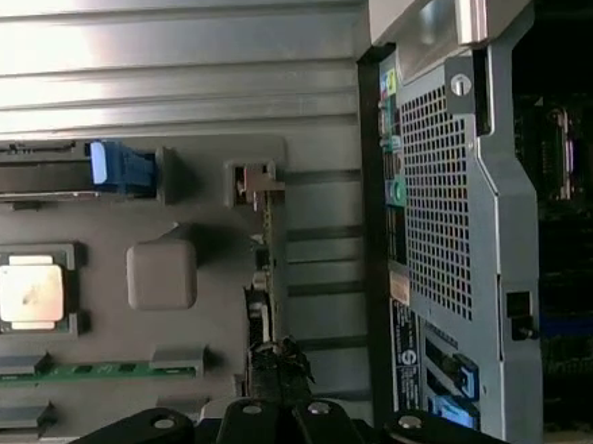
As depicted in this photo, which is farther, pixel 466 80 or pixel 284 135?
pixel 284 135

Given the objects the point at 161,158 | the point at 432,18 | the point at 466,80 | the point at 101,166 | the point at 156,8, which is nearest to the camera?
the point at 101,166

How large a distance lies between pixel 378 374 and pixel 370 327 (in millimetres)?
34

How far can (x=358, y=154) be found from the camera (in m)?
0.38

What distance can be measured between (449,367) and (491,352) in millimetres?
100

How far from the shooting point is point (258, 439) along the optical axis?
95 mm

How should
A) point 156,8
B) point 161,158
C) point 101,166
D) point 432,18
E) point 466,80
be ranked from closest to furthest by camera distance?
point 101,166, point 466,80, point 432,18, point 161,158, point 156,8

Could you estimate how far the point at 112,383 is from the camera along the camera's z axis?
14.40 inches

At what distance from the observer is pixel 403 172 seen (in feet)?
1.08

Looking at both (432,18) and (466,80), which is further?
(432,18)

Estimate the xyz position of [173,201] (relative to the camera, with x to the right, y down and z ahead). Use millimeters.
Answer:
(-85, -14, 363)

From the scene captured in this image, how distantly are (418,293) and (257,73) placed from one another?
0.18 metres

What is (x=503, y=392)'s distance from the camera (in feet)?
0.73

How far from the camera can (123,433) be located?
95 millimetres

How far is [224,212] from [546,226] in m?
0.22

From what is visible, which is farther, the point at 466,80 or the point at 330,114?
the point at 330,114

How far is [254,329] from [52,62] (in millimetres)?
232

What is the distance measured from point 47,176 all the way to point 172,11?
199 mm

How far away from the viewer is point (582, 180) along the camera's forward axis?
37.8 cm

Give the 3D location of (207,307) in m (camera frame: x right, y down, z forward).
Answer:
(-0.063, 0.059, 0.371)

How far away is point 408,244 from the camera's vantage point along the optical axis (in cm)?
32.8

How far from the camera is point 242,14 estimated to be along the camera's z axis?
367mm

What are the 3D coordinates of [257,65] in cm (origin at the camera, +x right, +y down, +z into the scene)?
(-2.8, -11.0, 36.9)
